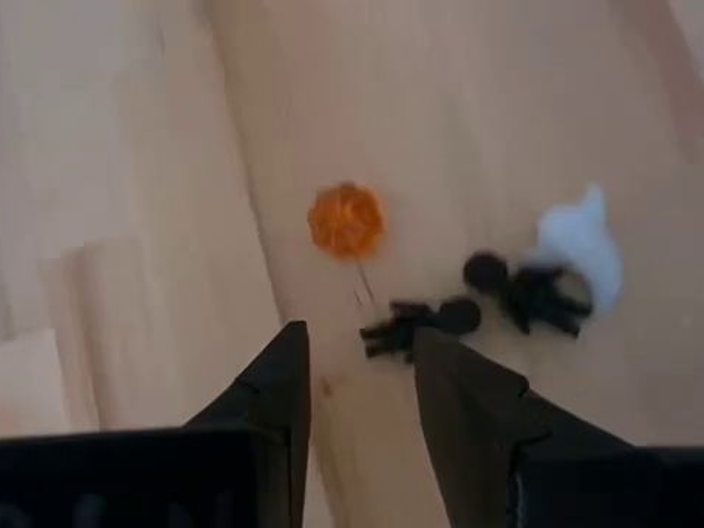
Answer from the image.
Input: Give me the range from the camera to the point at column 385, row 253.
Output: 0.150 m.
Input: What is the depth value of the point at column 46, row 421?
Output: 0.177 m.
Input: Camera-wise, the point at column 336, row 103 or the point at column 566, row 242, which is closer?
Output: The point at column 566, row 242.
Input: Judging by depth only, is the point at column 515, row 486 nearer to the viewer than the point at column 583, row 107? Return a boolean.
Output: True
